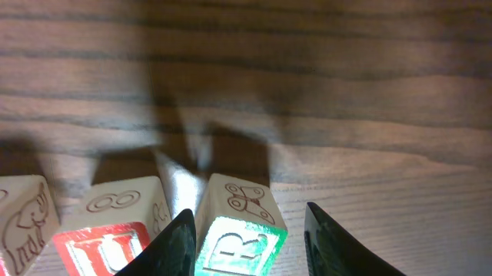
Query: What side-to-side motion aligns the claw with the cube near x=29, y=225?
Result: Roughly 8.0 centimetres left for the cube near x=29, y=225.
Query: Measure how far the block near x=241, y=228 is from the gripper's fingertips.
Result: Roughly 0.8 centimetres.
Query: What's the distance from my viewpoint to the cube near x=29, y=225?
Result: The camera is 9.2 centimetres from the cube near x=29, y=225.
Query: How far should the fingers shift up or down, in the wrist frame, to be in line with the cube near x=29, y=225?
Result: Shift 0.3 centimetres up to line up.
